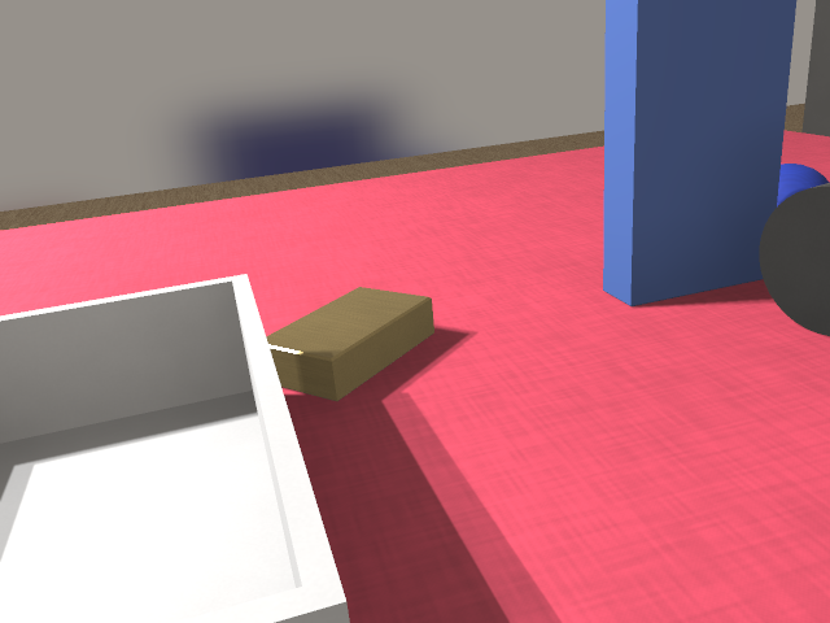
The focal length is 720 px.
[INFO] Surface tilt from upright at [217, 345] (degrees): 0 deg
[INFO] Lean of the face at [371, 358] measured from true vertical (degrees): 0 deg
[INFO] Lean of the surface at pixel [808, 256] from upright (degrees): 0 deg
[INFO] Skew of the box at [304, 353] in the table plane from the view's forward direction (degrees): 35 deg
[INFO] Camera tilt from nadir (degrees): 69 deg
